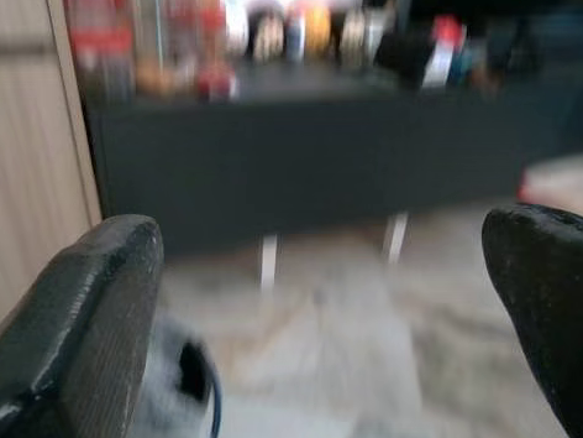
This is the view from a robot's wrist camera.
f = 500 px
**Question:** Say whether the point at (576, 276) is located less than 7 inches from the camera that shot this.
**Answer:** Yes.

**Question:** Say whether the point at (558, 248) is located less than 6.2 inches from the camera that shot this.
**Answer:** Yes.

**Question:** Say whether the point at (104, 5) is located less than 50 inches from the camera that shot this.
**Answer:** Yes.

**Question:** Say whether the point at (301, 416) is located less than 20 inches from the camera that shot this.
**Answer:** No.

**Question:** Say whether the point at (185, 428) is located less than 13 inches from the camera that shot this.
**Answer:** No.

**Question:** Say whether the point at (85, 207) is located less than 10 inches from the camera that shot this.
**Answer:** No.

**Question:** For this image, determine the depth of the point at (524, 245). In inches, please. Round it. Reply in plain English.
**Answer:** Looks like 3 inches.

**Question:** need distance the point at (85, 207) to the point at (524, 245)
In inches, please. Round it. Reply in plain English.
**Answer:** It comes to 29 inches.

